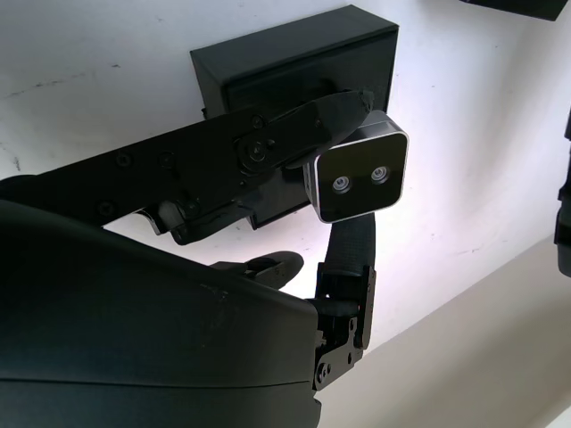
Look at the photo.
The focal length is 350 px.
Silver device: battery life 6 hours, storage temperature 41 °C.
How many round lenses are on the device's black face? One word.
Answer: Two
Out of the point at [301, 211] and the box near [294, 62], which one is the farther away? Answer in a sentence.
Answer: Between the point at [301, 211] and the box near [294, 62], the more distant from the lens is the point at [301, 211].
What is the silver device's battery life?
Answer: 6 hours
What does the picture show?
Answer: A black robotic gripper has its fingers around a small silver and black device, with a black box behind it on a pale surface.
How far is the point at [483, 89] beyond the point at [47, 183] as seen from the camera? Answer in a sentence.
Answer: How much farther the point at [483, 89] is than the point at [47, 183] from the camera: 0.207 meters.
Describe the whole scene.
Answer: A black robotic gripper reaches in from the left over a pale, scuffed surface. Between its fingers is a small silver device with rounded corners and a glossy black face, and a black box sits behind it. Other dark objects are partly visible along the right side.
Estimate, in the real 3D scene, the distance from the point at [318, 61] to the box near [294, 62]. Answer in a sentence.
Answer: The distance separating the point at [318, 61] and the box near [294, 62] is roughly 0.011 meters.
